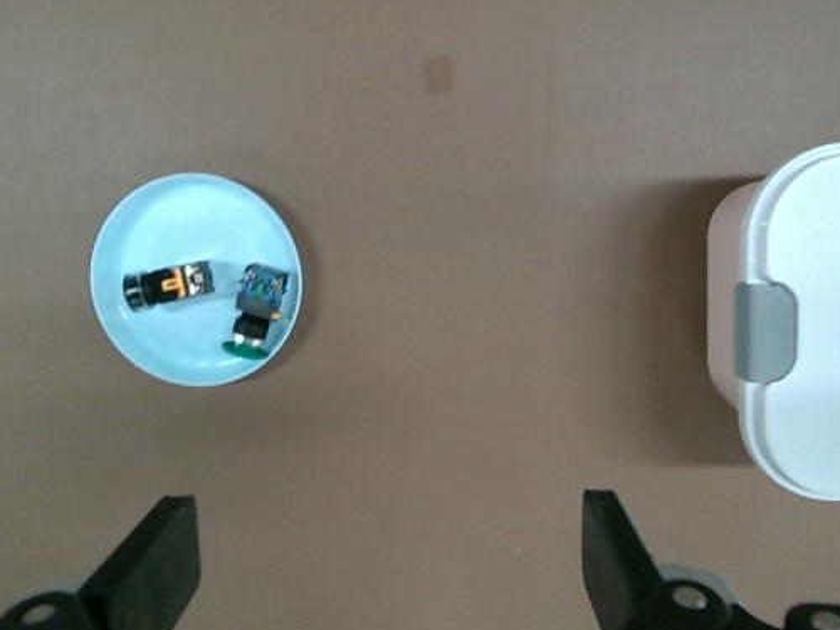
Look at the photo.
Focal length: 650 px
Question: Is the gripper more to the left than the switch near (170, 284) is? Answer yes or no.
Answer: No.

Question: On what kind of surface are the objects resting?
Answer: A plain brown surface.

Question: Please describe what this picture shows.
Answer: A light blue plate holding two small electrical components sits to the left of a pale container with a white lid and a grey clasp, with two black gripper fingers visible at the bottom.

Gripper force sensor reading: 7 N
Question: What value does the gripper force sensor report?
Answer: The gripper force sensor reports 7 N.

